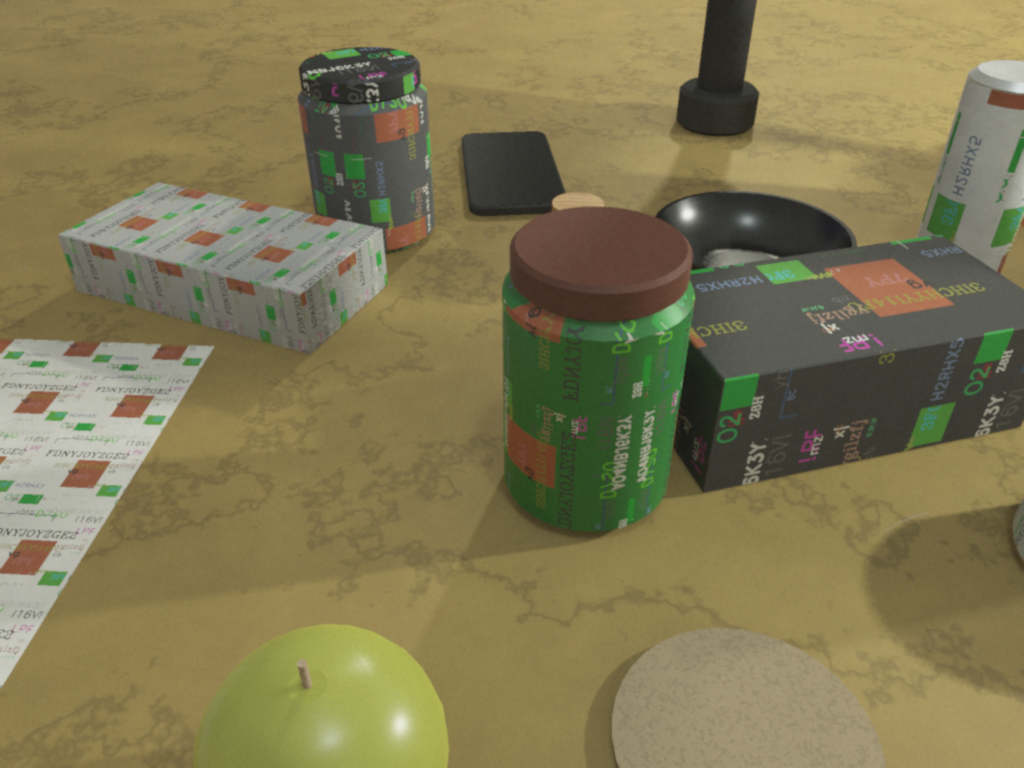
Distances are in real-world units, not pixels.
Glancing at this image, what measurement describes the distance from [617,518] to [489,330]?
0.178 metres

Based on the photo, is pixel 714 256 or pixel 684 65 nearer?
pixel 714 256

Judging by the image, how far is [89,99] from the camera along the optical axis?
849 millimetres

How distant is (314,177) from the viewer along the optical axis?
0.558 metres

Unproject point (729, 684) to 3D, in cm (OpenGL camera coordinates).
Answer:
(7.9, -10.9, -30.6)

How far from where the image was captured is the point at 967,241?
505 mm

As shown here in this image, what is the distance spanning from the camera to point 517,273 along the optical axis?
31.6 centimetres

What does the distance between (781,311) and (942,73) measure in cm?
68.9

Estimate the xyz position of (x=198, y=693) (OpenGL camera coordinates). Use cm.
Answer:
(-11.5, -11.4, -30.8)

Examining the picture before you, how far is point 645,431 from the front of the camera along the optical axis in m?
0.337

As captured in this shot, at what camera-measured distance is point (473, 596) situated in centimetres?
34.4

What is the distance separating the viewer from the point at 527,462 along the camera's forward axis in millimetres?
357

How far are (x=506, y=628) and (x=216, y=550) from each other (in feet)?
0.434

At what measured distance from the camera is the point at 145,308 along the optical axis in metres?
0.522

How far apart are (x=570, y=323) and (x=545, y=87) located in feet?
2.090

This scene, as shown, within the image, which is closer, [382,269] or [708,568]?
[708,568]

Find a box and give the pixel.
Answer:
[846,359]

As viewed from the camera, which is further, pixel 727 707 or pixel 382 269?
pixel 382 269
